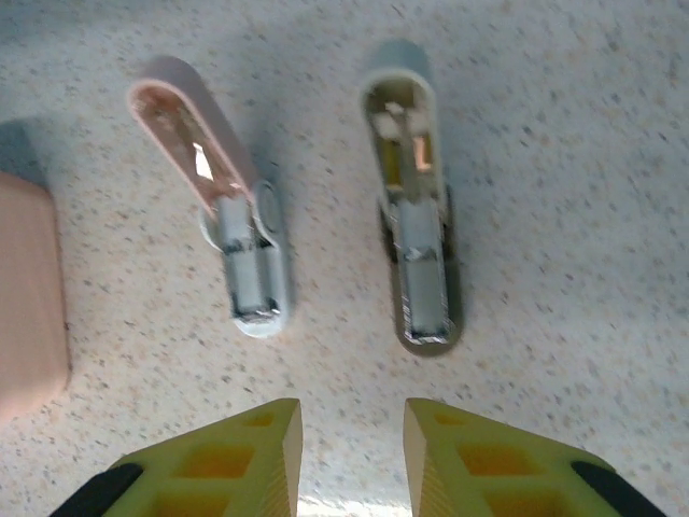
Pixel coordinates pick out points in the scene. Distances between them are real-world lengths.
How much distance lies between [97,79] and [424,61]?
0.193 m

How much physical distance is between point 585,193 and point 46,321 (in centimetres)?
25.1

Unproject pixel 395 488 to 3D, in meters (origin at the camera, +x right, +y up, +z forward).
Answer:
(0.021, -0.094, 0.175)

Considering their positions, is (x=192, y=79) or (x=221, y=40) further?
(x=221, y=40)

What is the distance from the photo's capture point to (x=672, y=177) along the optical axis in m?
0.153

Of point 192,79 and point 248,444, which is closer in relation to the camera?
point 248,444

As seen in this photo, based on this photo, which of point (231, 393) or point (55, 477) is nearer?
point (231, 393)

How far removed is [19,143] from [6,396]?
14.1 cm

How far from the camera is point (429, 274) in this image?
15.6cm

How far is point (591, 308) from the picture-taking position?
0.520 ft

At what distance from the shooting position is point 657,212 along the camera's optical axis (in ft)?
0.506

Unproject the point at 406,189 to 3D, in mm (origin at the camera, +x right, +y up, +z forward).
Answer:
(21, 26, 146)

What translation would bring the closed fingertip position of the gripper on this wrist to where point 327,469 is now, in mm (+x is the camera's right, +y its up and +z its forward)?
(-9, -55, 89)

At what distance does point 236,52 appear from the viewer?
20.1 cm

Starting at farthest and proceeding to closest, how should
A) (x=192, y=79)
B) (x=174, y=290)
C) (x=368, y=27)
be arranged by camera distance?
(x=174, y=290) → (x=368, y=27) → (x=192, y=79)

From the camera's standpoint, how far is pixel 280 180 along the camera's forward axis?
193 mm

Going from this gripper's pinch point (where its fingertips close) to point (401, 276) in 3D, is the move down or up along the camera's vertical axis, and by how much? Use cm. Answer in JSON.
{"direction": "up", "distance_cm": 3.0}

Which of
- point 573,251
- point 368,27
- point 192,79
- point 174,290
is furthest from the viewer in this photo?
point 174,290

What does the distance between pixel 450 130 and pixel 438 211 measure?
1.74 inches

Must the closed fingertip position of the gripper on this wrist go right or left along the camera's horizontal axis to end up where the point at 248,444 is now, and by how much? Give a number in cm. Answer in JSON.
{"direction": "left", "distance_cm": 1.8}

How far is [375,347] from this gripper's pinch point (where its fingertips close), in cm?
8.7

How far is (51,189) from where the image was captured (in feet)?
0.745

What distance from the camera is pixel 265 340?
0.192 meters

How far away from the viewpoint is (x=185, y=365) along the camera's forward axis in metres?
0.202

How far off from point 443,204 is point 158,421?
0.555 ft

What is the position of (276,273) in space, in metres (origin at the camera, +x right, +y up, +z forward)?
(-0.030, -0.004, 0.182)
